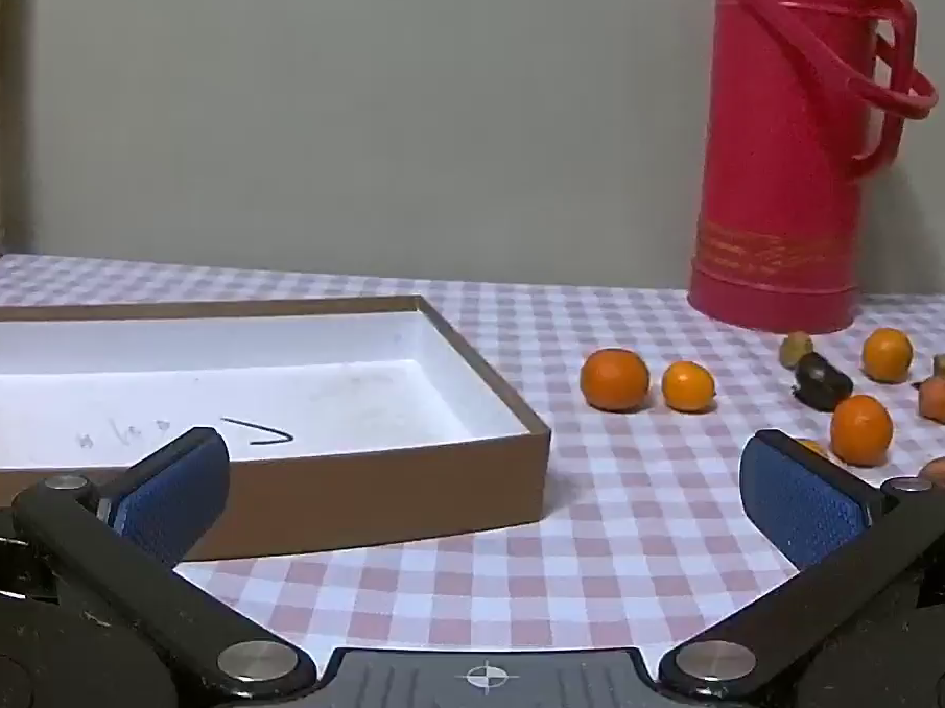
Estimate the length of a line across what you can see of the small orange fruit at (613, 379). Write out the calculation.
True size ≈ 4.2 cm
Edges: (580, 379), (650, 379)
Size in pixels = 650 − 580 = 70 px
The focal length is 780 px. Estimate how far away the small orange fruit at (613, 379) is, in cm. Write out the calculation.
Depth = focal length × true size / size in pixels = 780 × 4.2 / 70 = 46.8 cm
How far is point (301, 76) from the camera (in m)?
0.726
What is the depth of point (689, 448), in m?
0.415
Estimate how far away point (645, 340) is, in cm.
59.0
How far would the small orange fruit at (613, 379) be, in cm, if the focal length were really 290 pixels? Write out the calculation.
Depth = focal length × true size / size in pixels = 290 × 4.2 / 70 = 17.4 cm
